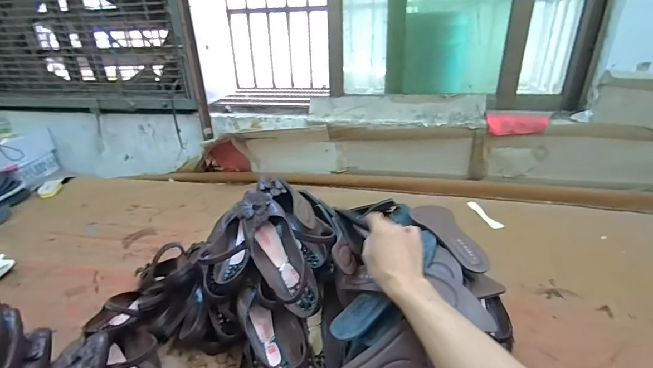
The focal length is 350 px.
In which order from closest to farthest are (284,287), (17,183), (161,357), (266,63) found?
(284,287)
(161,357)
(17,183)
(266,63)

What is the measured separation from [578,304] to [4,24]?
7.720ft

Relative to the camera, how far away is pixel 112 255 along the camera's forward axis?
3.447 feet

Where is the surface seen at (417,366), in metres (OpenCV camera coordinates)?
(0.125, 0.250, 0.482)

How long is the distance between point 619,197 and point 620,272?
0.37 meters

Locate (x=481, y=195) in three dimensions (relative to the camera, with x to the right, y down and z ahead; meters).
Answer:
(0.551, 0.043, 1.252)

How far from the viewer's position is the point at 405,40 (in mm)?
1187

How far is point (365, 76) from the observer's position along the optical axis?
1.90m

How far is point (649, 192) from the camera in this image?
1.22 m

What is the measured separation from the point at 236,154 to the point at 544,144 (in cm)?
110.7

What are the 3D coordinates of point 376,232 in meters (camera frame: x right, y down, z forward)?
(0.075, 0.073, 0.528)

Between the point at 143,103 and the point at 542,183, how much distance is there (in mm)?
1561

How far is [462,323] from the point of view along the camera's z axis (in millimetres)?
382

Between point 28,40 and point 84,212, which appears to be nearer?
point 84,212

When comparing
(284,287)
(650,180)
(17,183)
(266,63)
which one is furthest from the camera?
(266,63)

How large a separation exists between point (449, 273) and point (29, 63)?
2.02 meters

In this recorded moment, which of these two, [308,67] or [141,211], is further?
[308,67]

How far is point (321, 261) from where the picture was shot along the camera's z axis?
0.67 m

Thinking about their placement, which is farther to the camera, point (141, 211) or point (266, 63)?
point (266, 63)

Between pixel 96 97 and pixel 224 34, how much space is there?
0.78 metres

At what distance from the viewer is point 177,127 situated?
1.43m

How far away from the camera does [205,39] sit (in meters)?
1.90

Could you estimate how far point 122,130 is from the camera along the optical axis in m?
1.55
